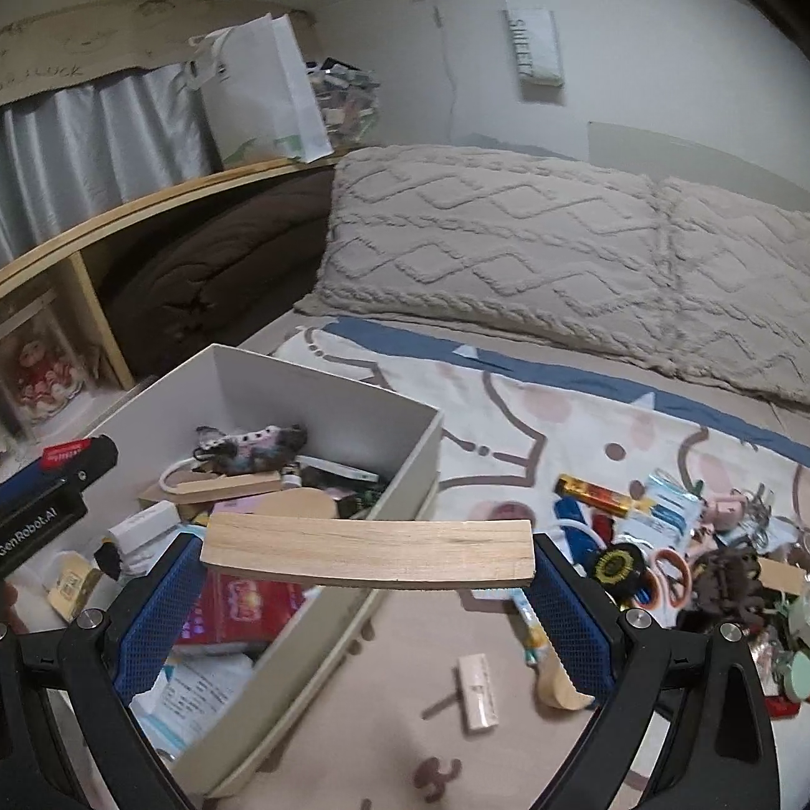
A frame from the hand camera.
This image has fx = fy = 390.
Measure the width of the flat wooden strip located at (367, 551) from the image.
about 1.9 centimeters

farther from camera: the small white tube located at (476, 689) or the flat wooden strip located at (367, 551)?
the small white tube

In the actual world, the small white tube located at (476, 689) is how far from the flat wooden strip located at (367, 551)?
about 18.0 centimeters

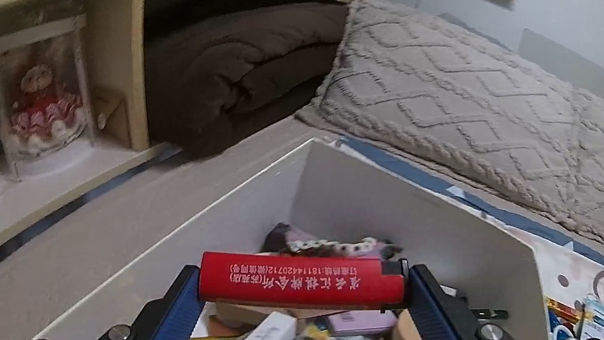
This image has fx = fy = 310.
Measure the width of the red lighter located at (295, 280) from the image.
about 1.9 centimeters

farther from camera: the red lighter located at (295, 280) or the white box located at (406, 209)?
the white box

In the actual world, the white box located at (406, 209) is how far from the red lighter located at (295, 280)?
about 21.4 centimeters

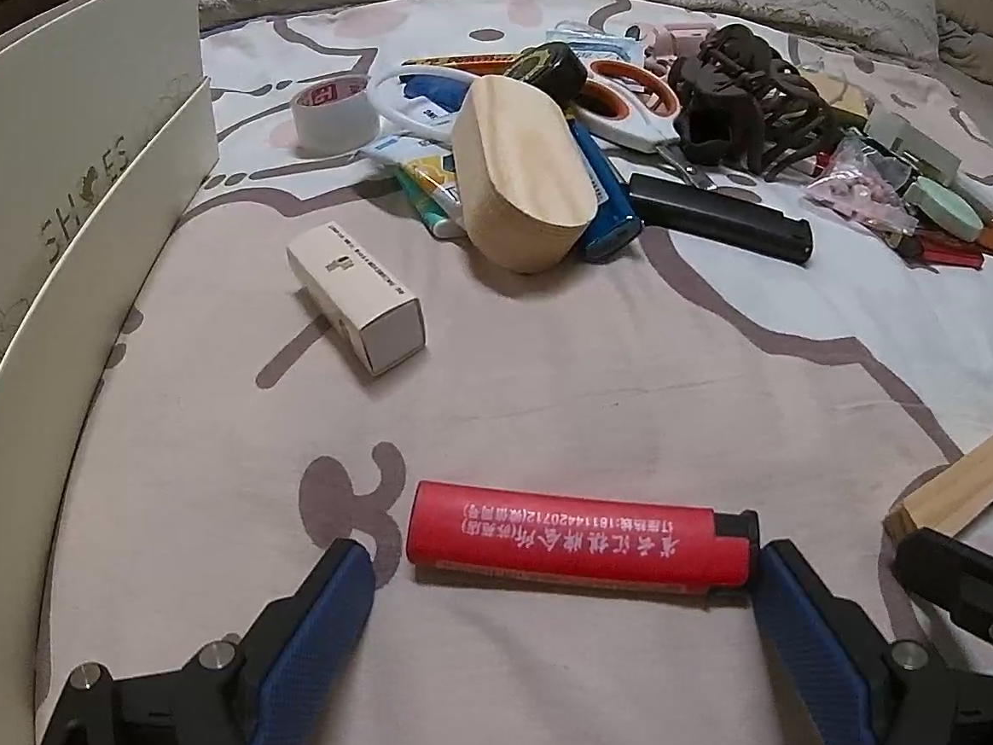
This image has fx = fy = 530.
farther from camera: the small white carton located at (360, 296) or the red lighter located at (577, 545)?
the small white carton

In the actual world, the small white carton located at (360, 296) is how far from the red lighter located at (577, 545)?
about 8.5 centimeters

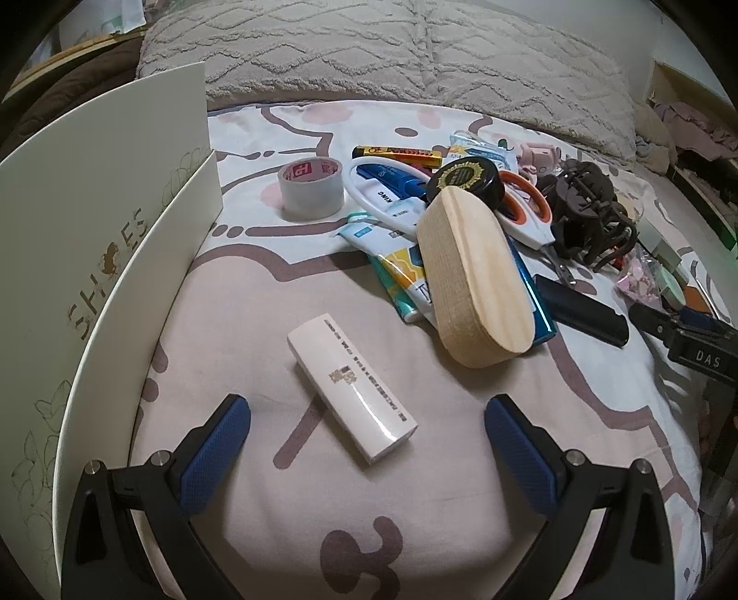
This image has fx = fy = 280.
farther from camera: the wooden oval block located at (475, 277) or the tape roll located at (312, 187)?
the tape roll

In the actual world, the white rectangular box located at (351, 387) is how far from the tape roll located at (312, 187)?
about 12.4 centimeters

